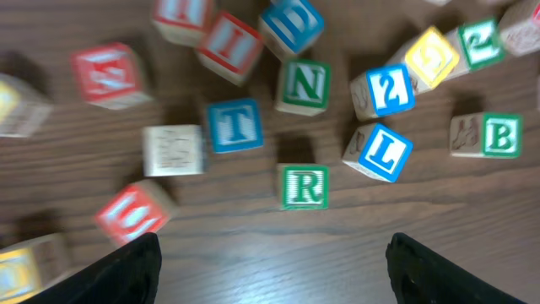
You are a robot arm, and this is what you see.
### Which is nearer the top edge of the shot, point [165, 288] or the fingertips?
The fingertips

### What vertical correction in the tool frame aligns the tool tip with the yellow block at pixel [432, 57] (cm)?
4.9 centimeters up

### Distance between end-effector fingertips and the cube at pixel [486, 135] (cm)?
~18.2 centimeters

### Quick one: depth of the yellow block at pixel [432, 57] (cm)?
~18.3 centimeters

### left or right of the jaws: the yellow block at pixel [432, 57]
Right

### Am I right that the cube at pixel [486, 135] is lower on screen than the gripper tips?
No

